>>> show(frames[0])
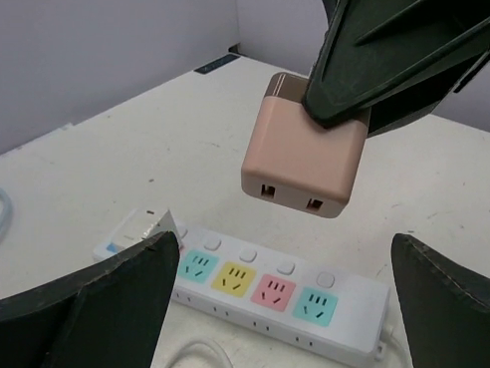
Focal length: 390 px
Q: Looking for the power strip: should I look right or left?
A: right
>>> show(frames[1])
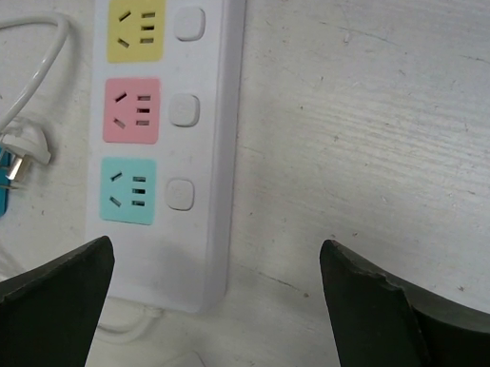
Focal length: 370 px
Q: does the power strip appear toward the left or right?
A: left
